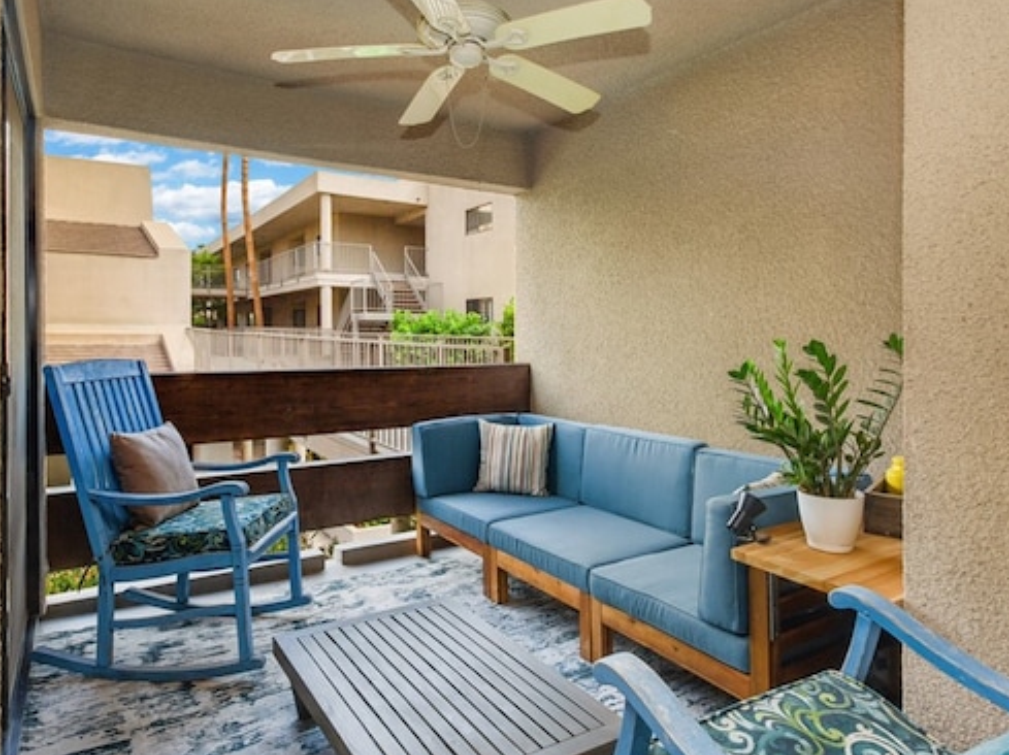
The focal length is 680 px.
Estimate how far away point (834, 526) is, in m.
1.992
